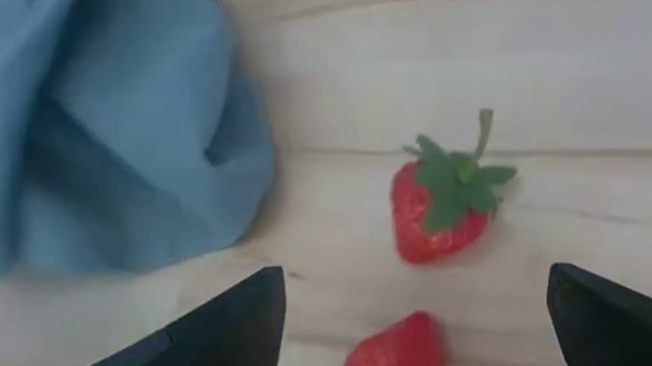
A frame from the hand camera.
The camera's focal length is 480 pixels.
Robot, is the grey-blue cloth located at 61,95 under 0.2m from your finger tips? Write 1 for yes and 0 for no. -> 1
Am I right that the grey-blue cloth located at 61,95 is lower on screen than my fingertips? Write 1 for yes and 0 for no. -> 0
